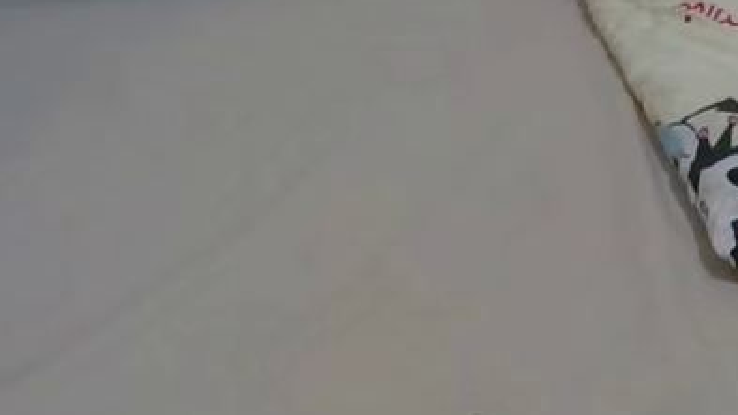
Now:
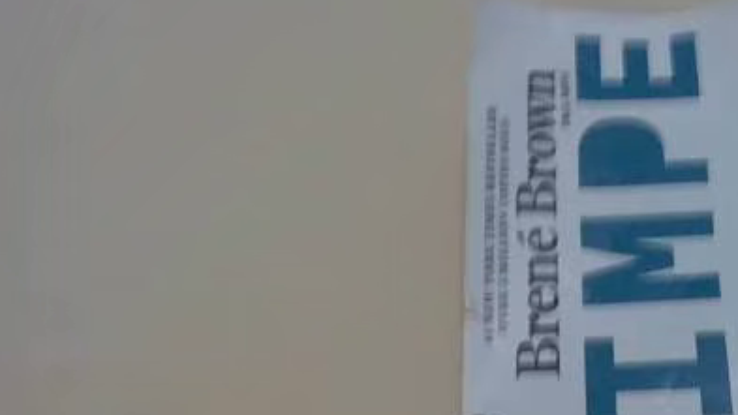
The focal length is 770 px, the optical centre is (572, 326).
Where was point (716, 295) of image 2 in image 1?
out of view
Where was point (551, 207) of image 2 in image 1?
out of view
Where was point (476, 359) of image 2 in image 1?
out of view
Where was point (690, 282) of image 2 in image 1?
out of view
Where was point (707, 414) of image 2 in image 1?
out of view
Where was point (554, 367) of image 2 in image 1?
out of view
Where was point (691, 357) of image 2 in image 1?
out of view
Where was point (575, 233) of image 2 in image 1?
out of view
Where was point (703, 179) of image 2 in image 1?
out of view
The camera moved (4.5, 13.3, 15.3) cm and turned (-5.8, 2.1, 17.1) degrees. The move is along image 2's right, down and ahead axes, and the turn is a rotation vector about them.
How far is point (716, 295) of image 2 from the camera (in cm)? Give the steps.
Match in image 1: out of view, so can't triangulate
Estimated depth: about 21.7 cm
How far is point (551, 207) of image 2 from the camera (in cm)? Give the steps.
Match in image 1: out of view, so can't triangulate
Estimated depth: about 23.1 cm
